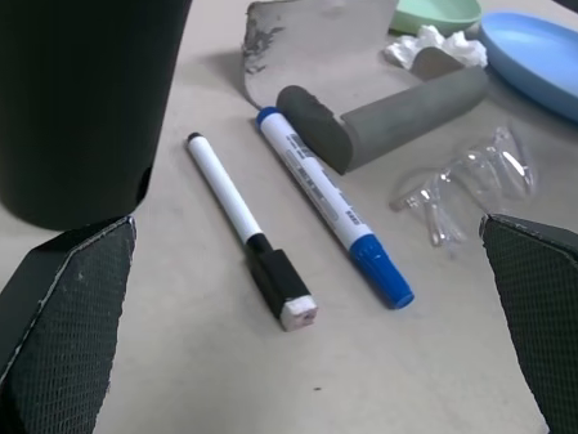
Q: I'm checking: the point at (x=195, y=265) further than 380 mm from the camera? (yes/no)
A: No.
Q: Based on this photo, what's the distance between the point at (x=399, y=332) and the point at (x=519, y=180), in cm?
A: 13.0
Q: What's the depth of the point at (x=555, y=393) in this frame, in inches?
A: 3.1
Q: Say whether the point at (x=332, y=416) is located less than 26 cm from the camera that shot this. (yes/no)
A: Yes.
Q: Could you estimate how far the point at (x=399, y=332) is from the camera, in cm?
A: 16.6
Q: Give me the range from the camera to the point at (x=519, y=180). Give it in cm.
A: 25.4
